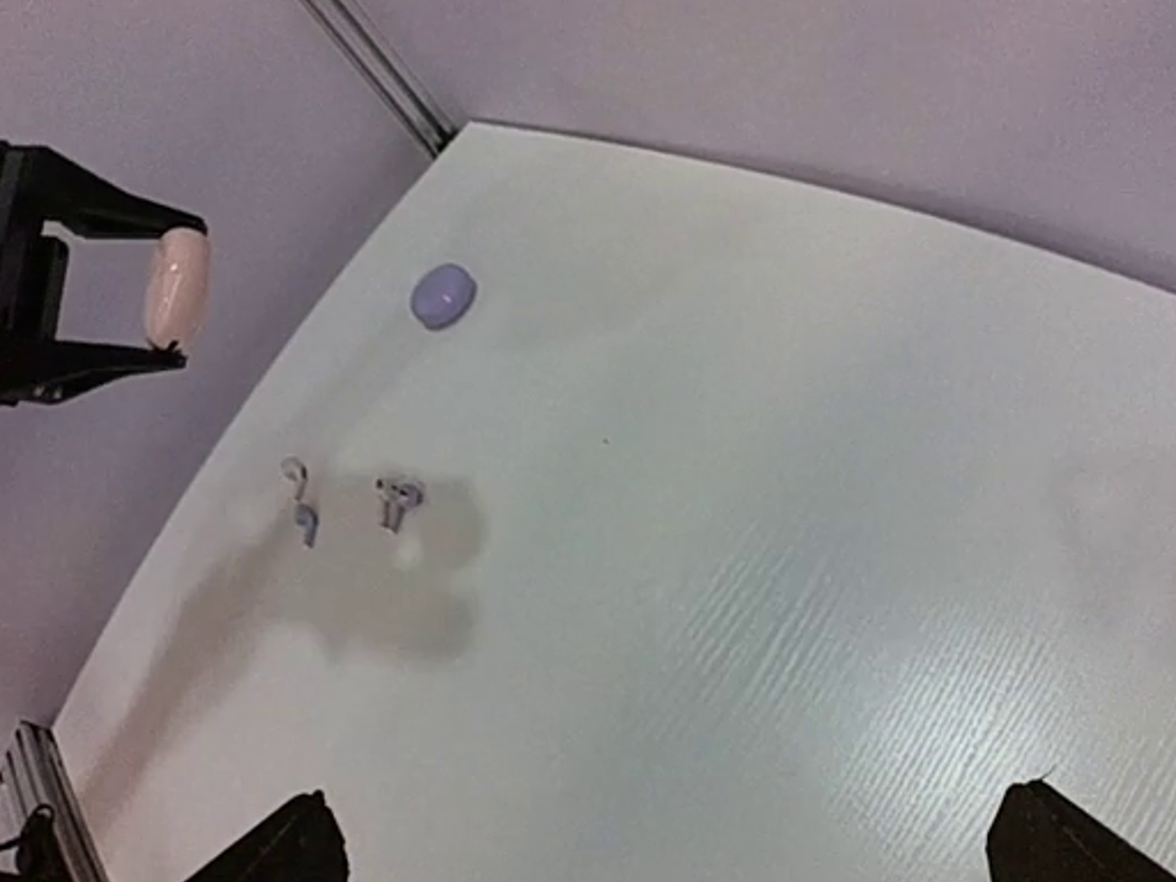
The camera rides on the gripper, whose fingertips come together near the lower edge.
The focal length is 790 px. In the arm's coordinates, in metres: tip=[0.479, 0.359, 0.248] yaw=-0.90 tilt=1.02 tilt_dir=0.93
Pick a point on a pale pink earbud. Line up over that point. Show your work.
Pale pink earbud: pixel (182, 254)
Going straight down, the gripper lands at: (896, 846)
Gap right in the image ≈ -0.182 m
Gap up in the image ≈ 0.184 m
Image right, in the arm's axes = (cos(yaw), sin(yaw)) = (cos(-0.90), sin(-0.90)) = (0.622, -0.783)
Image up, in the arm's axes = (-sin(yaw), cos(yaw)) = (0.783, 0.622)
Move = gap right × image right + gap up × image up = -0.182 × (0.622, -0.783) + 0.184 × (0.783, 0.622) = (0.031, 0.257) m
New position = tip + move = (0.479, 0.359) + (0.031, 0.257) = (0.510, 0.616) m
Length of the move = √(0.031² + 0.257²) = 0.259 m
Lined up before moving (within 0.02 m)? 0.259 ≥ 0.02, so no
